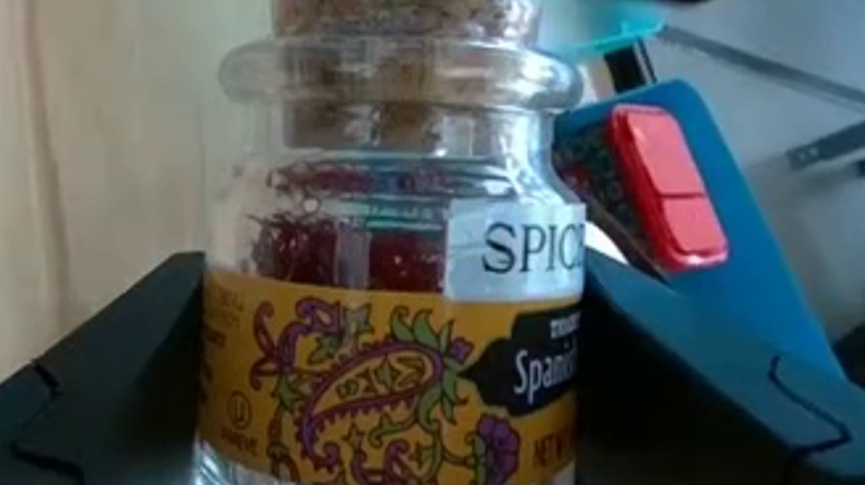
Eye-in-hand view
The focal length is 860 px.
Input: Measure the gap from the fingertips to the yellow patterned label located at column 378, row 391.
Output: Around 32 mm, I'd say.
